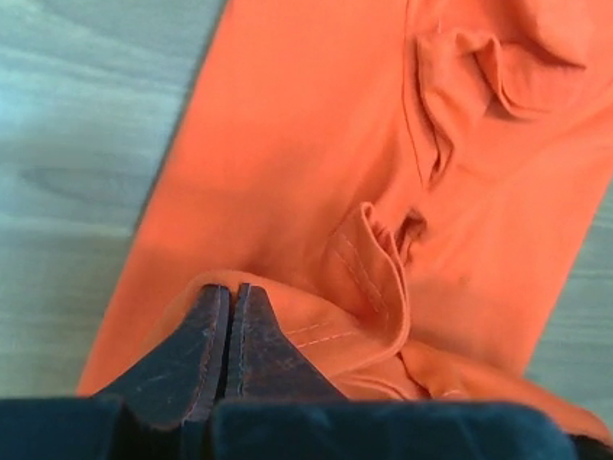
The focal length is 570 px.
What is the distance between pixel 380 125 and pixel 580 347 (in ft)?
0.595

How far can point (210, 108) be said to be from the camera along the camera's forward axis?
22.0 cm

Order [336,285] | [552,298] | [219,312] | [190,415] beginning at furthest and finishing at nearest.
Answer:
[552,298] > [336,285] > [219,312] > [190,415]

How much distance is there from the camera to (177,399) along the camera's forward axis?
0.074m

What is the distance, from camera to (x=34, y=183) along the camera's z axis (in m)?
0.198

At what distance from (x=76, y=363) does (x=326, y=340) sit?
99 millimetres

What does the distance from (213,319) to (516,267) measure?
0.708 ft

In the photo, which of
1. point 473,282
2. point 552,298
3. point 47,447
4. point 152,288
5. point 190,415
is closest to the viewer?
point 47,447

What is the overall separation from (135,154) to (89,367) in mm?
84

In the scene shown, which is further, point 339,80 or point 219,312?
point 339,80

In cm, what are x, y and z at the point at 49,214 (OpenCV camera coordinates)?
(-9.5, -0.6, 20.2)

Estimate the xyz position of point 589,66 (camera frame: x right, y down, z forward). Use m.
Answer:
(0.134, -0.078, 0.280)

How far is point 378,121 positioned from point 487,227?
0.080m

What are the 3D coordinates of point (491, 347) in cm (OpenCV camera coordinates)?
(9.2, 5.8, 28.9)

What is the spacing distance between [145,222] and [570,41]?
0.193m

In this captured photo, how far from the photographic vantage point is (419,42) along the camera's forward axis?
0.241 m

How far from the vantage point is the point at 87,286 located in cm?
21.1

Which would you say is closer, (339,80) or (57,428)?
(57,428)

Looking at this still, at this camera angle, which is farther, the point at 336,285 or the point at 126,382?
the point at 336,285

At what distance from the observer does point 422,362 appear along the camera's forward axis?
24.9 cm

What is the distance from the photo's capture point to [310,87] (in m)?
0.233

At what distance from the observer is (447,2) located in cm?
24.9

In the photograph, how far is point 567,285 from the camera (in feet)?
1.032
